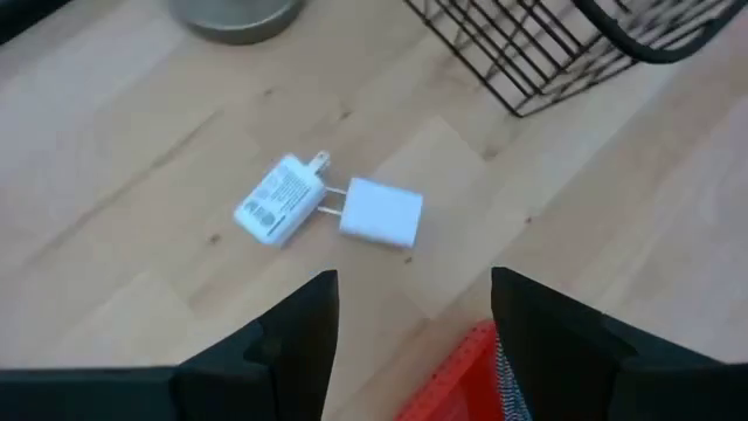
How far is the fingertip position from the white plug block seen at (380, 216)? Looks like 11.2 centimetres.
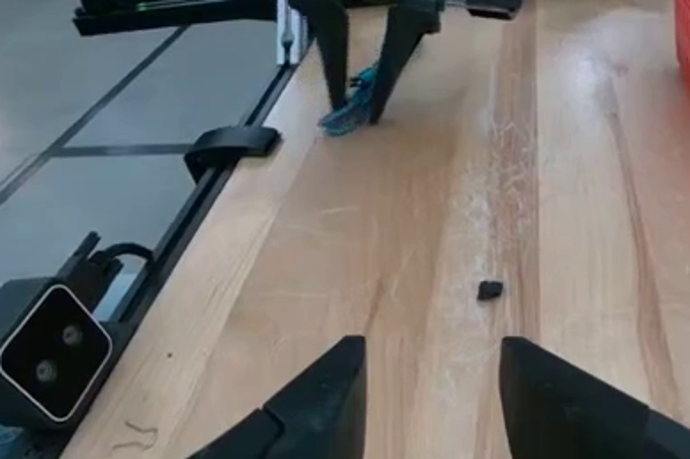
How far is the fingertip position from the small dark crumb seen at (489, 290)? Looks like 15.0 centimetres.
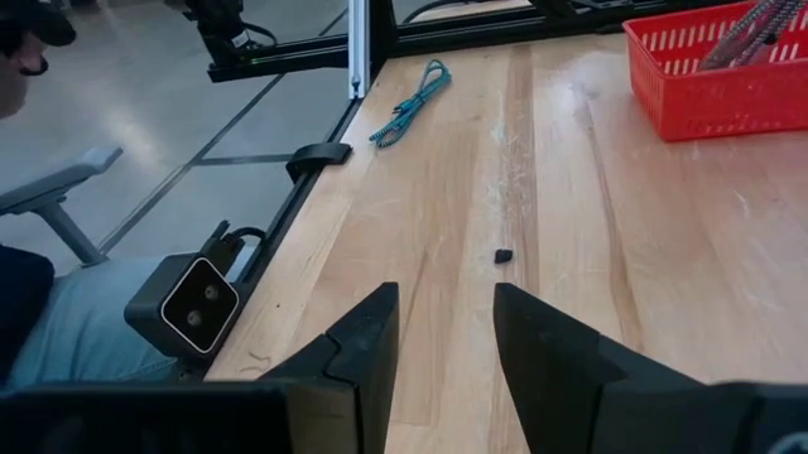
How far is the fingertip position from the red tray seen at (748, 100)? Looks like 28.5 centimetres.
